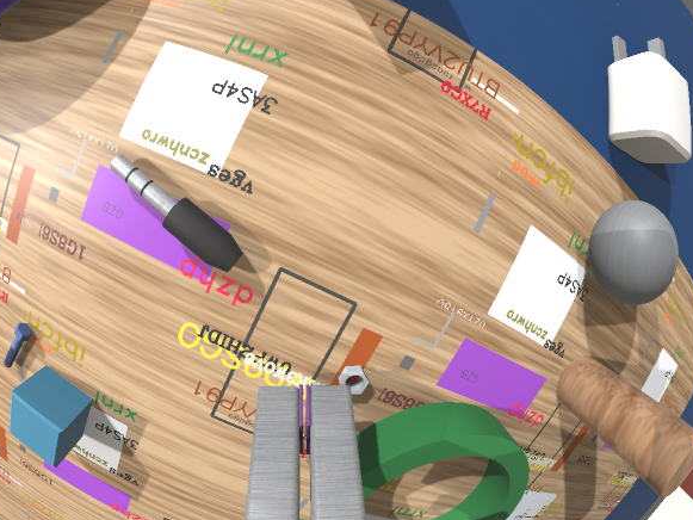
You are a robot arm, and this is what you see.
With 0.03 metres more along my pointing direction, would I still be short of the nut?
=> no
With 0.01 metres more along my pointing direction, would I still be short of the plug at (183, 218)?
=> yes
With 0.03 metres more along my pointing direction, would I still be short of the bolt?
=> no
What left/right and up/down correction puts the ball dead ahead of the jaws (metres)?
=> right by 0.117 metres and up by 0.059 metres
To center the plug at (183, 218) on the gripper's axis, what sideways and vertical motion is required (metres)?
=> left by 0.038 metres and up by 0.056 metres
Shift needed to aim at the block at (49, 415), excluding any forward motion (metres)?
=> left by 0.102 metres and down by 0.009 metres
